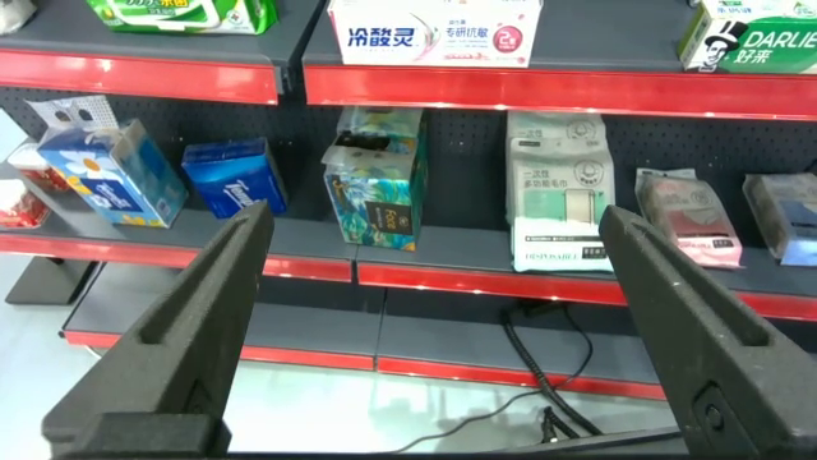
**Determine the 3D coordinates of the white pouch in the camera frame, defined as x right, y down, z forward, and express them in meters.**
[0.257, -0.079, 0.724]

